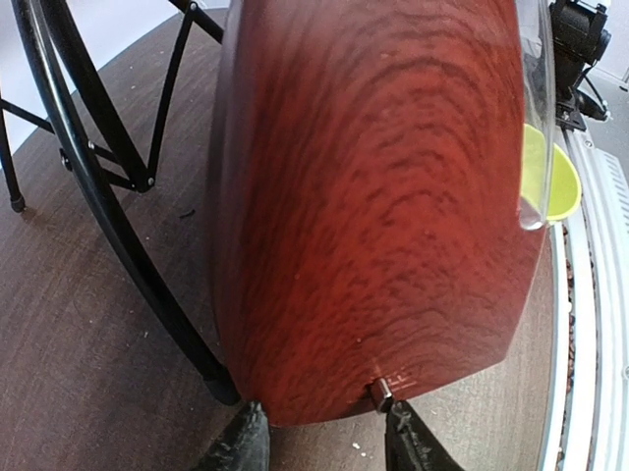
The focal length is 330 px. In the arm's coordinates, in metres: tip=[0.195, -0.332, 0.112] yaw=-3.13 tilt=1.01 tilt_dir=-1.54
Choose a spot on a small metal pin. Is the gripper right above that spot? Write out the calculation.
Small metal pin: pixel (381, 395)
Spot straight below the gripper: (326, 416)
Error right in the picture ≈ 0.016 m
Error up in the picture ≈ 0.006 m
Picture right, in the arm's axes = (cos(yaw), sin(yaw)) = (cos(-3.13), sin(-3.13)) = (-1.000, -0.012)
Picture up, in the arm's axes = (-sin(yaw), cos(yaw)) = (0.012, -1.000)
Move = error right · picture right + error up · picture up = 0.016 · (-1.000, -0.012) + 0.006 · (0.012, -1.000) = (-0.016, -0.006) m
Target = tip + move = (0.195, -0.332) + (-0.016, -0.006) = (0.179, -0.338) m
Length of the move = √((-0.016)² + (-0.006)²) = 0.017 m
Lined up (within 0.02 m)? 0.017 < 0.02, so yes
